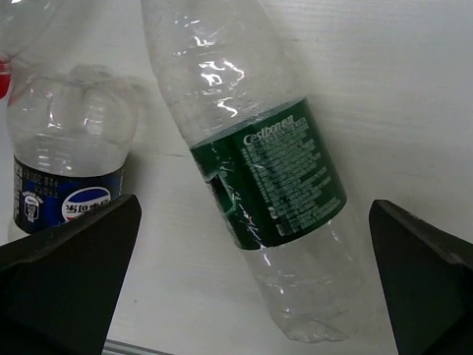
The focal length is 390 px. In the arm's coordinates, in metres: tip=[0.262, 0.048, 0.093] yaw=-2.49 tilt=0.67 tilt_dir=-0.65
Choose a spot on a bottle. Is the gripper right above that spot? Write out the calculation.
Bottle: pixel (71, 123)
Spot straight below the gripper: (266, 190)
Gap right in the image ≈ -0.100 m
Gap up in the image ≈ 0.025 m
Image right, in the arm's axes = (cos(yaw), sin(yaw)) = (cos(-2.49), sin(-2.49)) = (-0.795, -0.606)
Image up, in the arm's axes = (-sin(yaw), cos(yaw)) = (0.606, -0.795)
Move = gap right × image right + gap up × image up = -0.100 × (-0.795, -0.606) + 0.025 × (0.606, -0.795) = (0.095, 0.041) m
New position = tip + move = (0.262, 0.048) + (0.095, 0.041) = (0.357, 0.089) m
Length of the move = √(0.095² + 0.041²) = 0.103 m
Lined up (within 0.02 m)? 0.103 ≥ 0.02, so no
